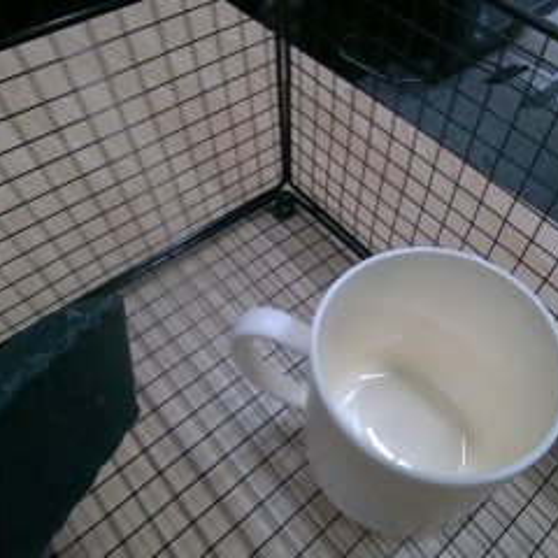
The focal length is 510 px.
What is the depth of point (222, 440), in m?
0.232
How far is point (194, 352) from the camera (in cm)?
25.6
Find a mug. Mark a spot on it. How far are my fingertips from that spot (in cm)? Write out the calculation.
Where the fingertips would meet: at (376, 308), depth ≈ 11.2 cm
Mug: at (431, 401), depth ≈ 23.5 cm
Ahead = object depth - fingertip depth = 23.5 - 11.2 = 12.3 cm
Right of the fingertips ≈ 3.5 cm
Down from the fingertips ≈ 5.0 cm
Total distance = √(ahead² + right² + down²) = √(12.3² + 3.5² + 5.0²) = 13.7 cm
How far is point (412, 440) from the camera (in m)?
0.225
